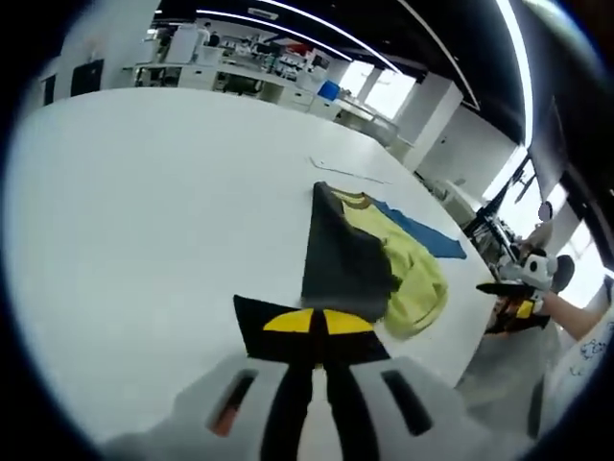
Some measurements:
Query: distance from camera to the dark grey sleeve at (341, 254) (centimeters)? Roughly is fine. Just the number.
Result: 29
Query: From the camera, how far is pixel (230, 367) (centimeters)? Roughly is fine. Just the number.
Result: 6
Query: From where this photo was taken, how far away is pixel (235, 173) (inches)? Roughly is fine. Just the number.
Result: 14
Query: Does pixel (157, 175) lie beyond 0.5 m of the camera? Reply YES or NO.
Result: NO.
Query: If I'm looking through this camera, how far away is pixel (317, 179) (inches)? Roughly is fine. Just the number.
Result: 18
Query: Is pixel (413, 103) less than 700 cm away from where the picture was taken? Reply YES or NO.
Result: YES.
